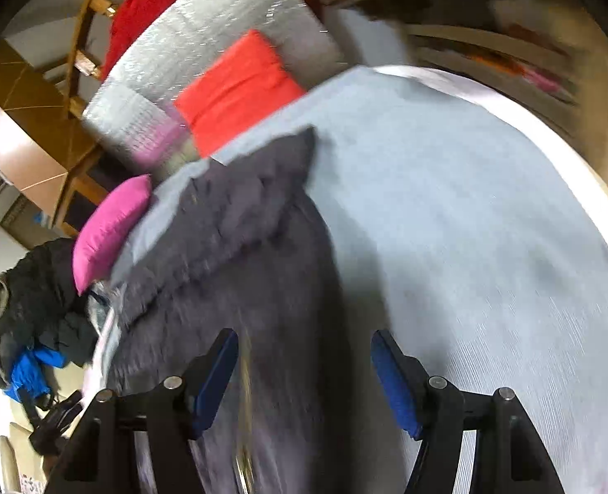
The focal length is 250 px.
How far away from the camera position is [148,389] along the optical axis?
0.842 feet

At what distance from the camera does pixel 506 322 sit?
11.7 centimetres

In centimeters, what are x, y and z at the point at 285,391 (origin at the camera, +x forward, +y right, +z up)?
(15.5, -1.3, -9.9)

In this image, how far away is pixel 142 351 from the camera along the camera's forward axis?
327 mm

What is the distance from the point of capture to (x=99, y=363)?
52.8 centimetres

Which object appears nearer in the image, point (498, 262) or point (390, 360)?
point (390, 360)

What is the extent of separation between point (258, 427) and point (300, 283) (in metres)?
0.12

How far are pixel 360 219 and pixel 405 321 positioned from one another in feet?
0.36

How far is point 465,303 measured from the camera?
0.461 ft

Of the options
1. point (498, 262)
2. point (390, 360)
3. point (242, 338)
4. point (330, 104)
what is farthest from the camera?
point (330, 104)

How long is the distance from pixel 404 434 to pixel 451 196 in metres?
0.19

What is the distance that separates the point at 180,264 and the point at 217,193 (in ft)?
0.47

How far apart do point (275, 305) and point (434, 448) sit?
0.18m

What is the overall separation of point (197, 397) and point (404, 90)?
0.43 metres

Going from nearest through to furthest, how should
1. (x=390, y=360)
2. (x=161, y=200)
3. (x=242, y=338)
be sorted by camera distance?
(x=390, y=360) → (x=242, y=338) → (x=161, y=200)

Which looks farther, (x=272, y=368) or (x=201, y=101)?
(x=201, y=101)

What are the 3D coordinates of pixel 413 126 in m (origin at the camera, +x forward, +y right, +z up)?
(0.264, 0.132, 0.148)

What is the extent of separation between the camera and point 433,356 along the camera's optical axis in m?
0.13

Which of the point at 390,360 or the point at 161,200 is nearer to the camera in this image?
the point at 390,360

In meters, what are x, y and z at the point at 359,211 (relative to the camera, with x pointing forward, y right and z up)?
(0.241, 0.053, 0.034)

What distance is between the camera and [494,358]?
11.0cm

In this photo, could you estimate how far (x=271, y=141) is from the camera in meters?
0.40

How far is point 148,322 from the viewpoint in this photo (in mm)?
354
